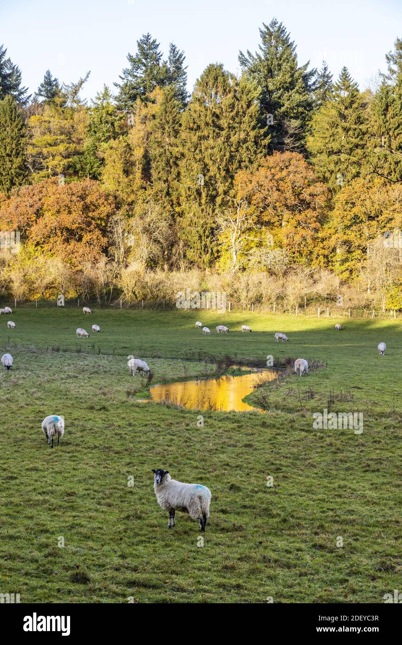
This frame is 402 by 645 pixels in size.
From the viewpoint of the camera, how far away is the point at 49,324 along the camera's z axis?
173ft

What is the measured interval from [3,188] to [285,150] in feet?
131

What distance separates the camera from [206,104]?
74.2 meters

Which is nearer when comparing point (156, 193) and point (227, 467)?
point (227, 467)

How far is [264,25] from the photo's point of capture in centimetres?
7844

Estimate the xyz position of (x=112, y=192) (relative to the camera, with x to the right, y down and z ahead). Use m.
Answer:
(-12.09, -17.81, 72.81)

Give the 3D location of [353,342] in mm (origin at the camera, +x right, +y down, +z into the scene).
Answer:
(11751, 1551, 40906)

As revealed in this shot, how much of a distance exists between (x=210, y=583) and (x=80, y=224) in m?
64.1

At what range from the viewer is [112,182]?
73.3 meters

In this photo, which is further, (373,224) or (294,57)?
(294,57)

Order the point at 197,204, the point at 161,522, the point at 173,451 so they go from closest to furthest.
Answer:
the point at 161,522
the point at 173,451
the point at 197,204

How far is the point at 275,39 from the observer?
78125 mm

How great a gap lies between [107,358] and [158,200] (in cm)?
4774

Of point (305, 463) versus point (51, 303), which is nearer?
point (305, 463)

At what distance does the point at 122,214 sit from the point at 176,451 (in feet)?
198

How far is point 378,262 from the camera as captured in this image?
59031 mm

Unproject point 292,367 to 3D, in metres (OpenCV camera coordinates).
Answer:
(4.80, 2.36, 28.05)

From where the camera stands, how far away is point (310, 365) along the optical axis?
2825cm

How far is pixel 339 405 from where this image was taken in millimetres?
19031

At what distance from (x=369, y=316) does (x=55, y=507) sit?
4888cm

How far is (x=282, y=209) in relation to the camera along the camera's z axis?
6769 centimetres

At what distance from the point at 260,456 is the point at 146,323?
41.4 meters

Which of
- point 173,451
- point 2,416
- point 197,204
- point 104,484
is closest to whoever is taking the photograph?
point 104,484
